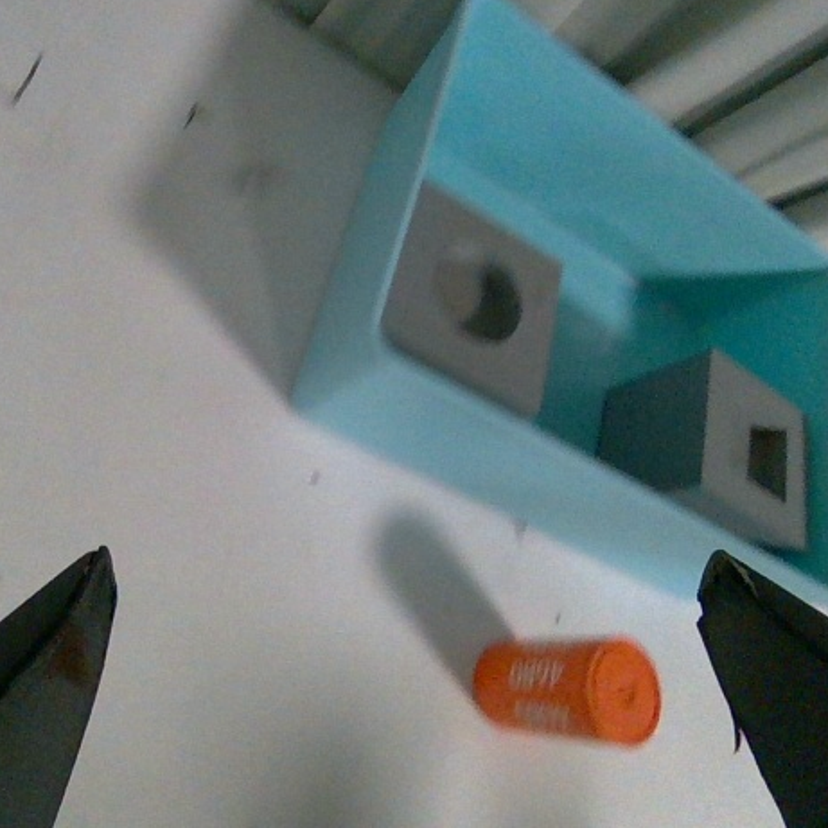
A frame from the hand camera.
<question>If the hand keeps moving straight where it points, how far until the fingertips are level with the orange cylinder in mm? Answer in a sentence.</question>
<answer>The orange cylinder lies ahead of the gripper tips, along the gripper axis, by 123 millimeters.</answer>
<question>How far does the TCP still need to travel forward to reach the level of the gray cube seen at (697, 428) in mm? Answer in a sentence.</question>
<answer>The approach depth from the fingertips to the gray cube seen at (697, 428) is about 249 millimeters.</answer>
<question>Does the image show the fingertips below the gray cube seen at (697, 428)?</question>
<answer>Yes.</answer>
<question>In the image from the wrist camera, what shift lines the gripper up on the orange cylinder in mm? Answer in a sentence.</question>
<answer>The lateral and vertical move bringing the gripper in line with the orange cylinder is 103 millimeters right and 183 millimeters down.</answer>
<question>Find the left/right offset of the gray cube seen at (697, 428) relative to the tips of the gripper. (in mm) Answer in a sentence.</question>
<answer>The off-center distance of the gray cube seen at (697, 428) from the gripper centerline is 191 millimeters right.</answer>
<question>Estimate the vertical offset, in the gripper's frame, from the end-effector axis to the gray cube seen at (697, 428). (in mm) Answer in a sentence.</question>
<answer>The TCP, moving up or down in the gripper's frame to center on the gray cube seen at (697, 428), needs to go 132 millimeters down.</answer>
